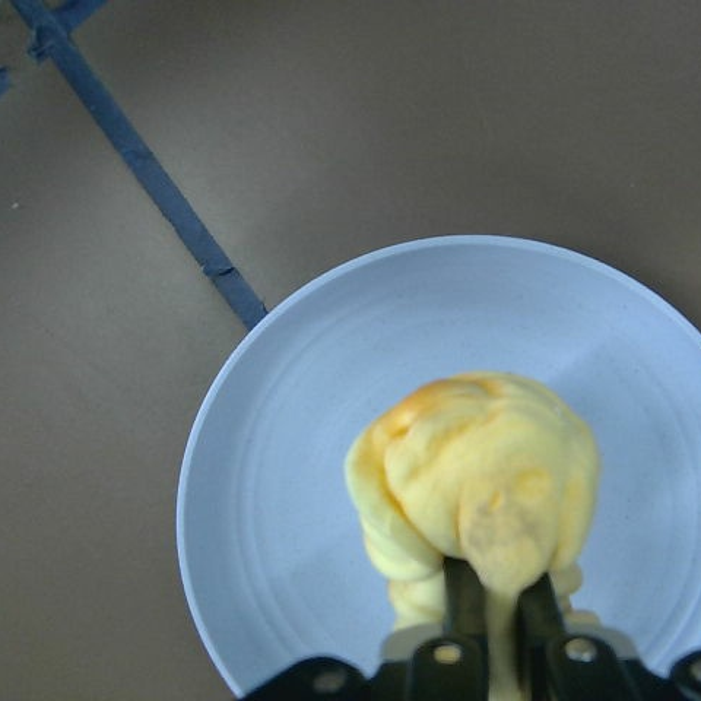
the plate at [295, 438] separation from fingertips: 109 millimetres
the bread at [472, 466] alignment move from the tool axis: 5 millimetres to the left, 31 millimetres up
